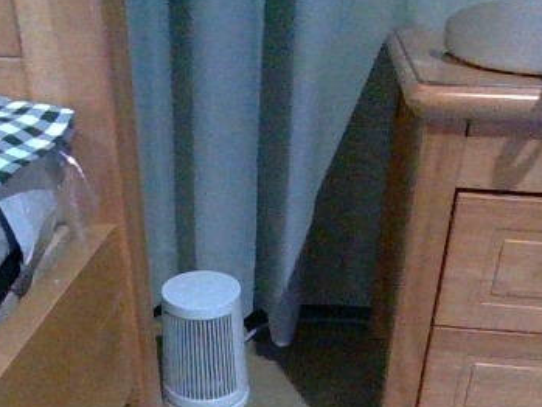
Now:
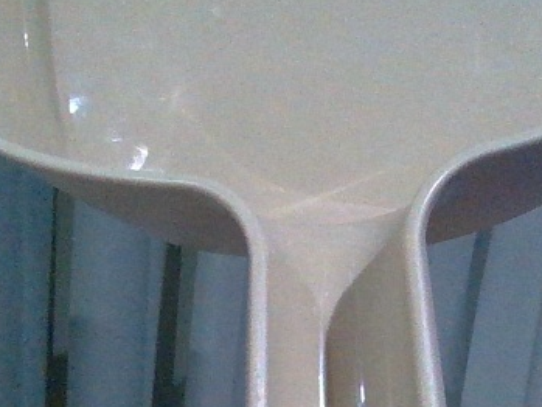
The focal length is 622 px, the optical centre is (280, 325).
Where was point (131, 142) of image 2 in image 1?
out of view
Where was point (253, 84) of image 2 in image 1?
out of view
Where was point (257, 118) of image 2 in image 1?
out of view
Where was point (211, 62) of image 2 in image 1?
out of view
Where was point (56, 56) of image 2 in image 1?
out of view
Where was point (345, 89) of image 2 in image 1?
out of view
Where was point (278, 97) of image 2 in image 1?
out of view
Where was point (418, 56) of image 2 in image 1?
out of view
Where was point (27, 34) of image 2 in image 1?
out of view
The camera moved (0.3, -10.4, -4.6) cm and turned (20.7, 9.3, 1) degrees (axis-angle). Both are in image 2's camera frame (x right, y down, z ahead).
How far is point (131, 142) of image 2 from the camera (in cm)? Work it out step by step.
Same point in image 1: out of view, so can't triangulate
Depth ~ 19.3 cm
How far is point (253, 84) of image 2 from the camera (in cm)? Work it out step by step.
Same point in image 1: out of view, so can't triangulate
Depth ~ 19.1 cm
